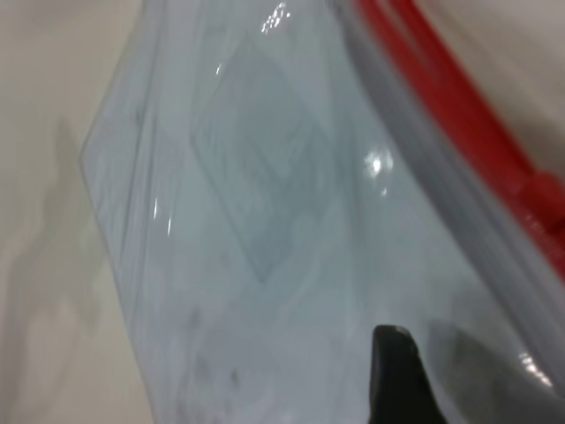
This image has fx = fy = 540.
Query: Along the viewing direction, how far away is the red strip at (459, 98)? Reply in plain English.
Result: The red strip at (459, 98) sits about 155 mm away.
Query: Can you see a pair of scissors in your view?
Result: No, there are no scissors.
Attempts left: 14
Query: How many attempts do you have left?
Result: I have 14 attempts left.
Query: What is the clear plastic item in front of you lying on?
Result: A pale, cream-coloured surface
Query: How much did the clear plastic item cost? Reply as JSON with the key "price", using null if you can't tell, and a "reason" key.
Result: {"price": null, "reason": "The price can't be told from the photo."}
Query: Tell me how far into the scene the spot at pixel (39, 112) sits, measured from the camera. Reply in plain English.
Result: 438 mm.
